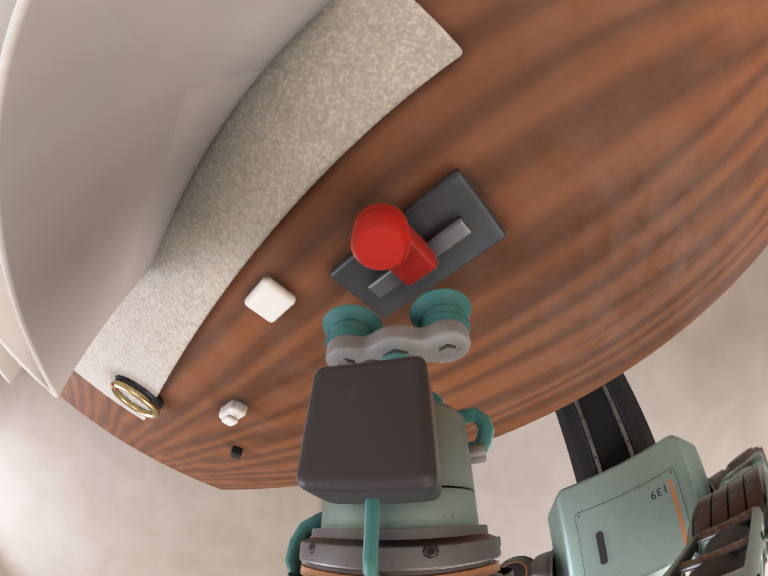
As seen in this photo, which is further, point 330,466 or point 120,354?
point 120,354

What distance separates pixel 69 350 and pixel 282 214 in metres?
0.142

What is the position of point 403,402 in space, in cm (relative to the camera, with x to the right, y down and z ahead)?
(0.5, 2.7, 6.4)

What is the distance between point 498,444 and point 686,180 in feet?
6.800

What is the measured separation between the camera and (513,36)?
0.312 ft

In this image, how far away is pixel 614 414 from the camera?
525 millimetres

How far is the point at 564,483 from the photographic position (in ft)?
4.031

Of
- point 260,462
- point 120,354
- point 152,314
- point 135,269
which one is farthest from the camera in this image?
point 260,462

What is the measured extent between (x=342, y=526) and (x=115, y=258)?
14.6 centimetres

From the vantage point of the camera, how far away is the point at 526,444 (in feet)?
5.203

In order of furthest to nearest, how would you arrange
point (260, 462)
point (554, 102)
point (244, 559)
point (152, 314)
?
point (244, 559) → point (260, 462) → point (152, 314) → point (554, 102)

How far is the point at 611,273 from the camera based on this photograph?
182 mm

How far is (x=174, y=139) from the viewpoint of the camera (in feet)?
0.272

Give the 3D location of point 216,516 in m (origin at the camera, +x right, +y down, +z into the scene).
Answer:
(-1.388, 1.894, 1.608)

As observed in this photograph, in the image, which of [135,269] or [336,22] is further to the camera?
[135,269]

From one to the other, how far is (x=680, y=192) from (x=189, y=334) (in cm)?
42.6

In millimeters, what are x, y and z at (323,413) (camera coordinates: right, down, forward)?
(-15, 31, 66)

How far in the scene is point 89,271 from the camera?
0.076m

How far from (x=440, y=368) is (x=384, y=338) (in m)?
0.140

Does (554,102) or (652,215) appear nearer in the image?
(554,102)

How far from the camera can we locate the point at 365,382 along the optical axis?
0.071 metres

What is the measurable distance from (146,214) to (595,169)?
0.249 metres

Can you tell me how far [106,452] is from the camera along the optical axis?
4.005 ft
